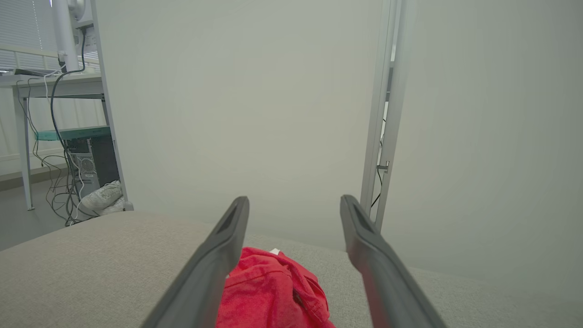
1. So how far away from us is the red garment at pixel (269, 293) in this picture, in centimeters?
18.7 cm
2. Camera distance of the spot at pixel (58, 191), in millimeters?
1639 mm
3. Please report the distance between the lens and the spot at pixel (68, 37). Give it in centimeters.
97.9 cm
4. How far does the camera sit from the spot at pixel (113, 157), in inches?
57.6 in
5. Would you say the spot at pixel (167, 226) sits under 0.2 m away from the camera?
No
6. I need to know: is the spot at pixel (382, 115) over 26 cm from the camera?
Yes
